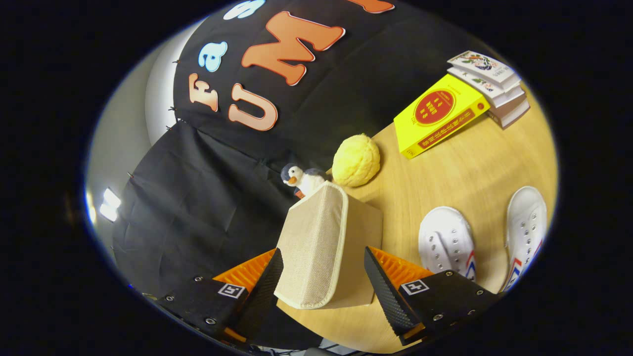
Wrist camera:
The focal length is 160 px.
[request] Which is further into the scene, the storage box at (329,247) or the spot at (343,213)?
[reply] the spot at (343,213)
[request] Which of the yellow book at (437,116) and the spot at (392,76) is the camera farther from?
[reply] the spot at (392,76)
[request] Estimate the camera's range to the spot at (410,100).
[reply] 0.46 metres
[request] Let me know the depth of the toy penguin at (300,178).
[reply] 0.66 metres
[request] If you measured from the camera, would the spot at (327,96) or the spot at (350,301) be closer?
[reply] the spot at (350,301)
